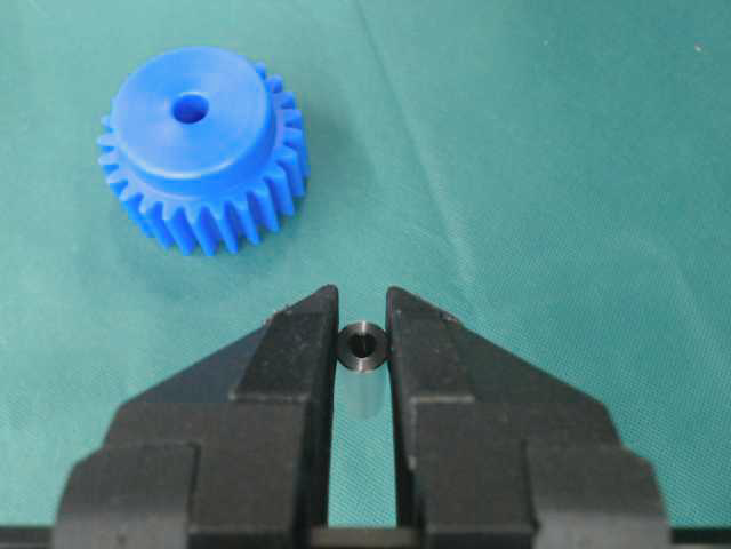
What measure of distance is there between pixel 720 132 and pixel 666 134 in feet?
0.07

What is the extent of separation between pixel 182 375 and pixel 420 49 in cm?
26.7

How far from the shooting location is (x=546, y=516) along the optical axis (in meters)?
0.08

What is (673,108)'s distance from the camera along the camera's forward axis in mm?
319

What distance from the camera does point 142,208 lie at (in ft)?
0.89

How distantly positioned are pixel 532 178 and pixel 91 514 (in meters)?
0.26

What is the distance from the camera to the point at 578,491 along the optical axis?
7.8cm

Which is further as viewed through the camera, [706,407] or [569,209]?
[569,209]

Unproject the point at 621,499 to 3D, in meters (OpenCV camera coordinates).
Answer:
(0.027, 0.022, 0.078)

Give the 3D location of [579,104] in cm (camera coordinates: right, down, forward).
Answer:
(9.5, -7.8, 32.1)

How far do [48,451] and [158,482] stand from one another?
0.21 meters

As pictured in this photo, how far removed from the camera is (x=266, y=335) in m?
0.12

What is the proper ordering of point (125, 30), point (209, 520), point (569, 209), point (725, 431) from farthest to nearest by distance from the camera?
point (125, 30)
point (569, 209)
point (725, 431)
point (209, 520)

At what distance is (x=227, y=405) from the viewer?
0.10 meters

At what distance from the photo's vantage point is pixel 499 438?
87 mm

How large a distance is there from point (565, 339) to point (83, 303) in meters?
0.18

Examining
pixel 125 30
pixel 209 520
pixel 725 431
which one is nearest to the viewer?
pixel 209 520

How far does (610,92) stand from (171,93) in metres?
0.19

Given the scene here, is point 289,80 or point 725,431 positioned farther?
point 289,80

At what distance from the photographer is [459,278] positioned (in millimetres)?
288

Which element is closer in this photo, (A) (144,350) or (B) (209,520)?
(B) (209,520)

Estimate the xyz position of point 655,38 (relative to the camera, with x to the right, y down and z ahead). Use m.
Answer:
(0.133, -0.111, 0.335)

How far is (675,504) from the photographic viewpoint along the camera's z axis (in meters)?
0.25
